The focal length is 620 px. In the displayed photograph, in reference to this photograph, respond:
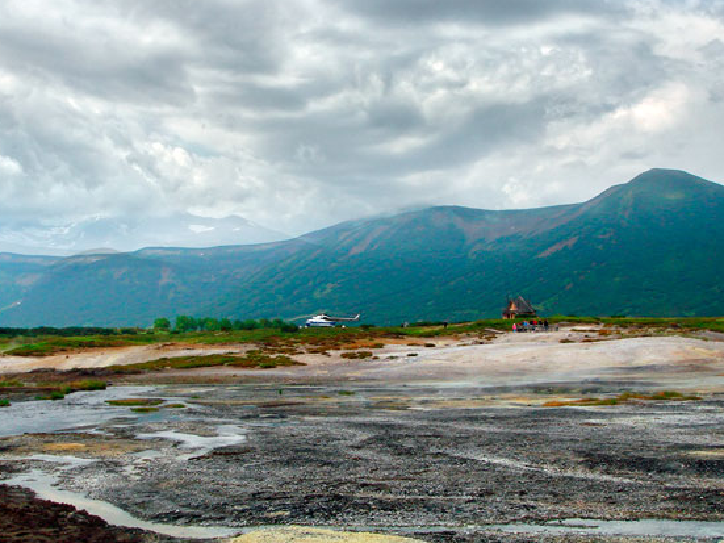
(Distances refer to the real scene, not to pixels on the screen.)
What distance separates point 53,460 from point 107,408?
2158 centimetres

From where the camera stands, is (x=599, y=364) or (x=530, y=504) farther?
(x=599, y=364)

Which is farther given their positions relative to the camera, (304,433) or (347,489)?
(304,433)

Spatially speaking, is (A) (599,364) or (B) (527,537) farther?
(A) (599,364)

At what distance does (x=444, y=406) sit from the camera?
128 ft

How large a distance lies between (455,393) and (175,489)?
3315cm

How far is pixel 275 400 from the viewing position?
4614 centimetres

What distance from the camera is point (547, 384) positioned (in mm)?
52433

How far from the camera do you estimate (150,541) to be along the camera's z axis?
42.1 feet

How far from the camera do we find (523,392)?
155 ft

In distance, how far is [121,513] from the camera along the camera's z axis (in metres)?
15.4

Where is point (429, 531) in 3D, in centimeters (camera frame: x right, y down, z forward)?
(150, 583, 1350)

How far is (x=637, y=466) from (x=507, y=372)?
145 ft

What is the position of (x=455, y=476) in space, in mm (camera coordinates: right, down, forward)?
(2885, 6362, 18774)

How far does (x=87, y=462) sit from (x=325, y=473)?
9351 millimetres

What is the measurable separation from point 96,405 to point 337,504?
3514 centimetres

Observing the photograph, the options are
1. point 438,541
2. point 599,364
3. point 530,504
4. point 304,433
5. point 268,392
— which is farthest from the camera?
point 599,364

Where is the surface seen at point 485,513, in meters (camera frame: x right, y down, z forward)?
(3.04, 5.97, 14.91)

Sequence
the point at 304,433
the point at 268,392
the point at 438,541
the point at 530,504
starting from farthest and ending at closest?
the point at 268,392, the point at 304,433, the point at 530,504, the point at 438,541

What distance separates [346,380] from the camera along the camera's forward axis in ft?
211

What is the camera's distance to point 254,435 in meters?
28.3

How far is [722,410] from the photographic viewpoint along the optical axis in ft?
105

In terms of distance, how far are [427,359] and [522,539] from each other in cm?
6060
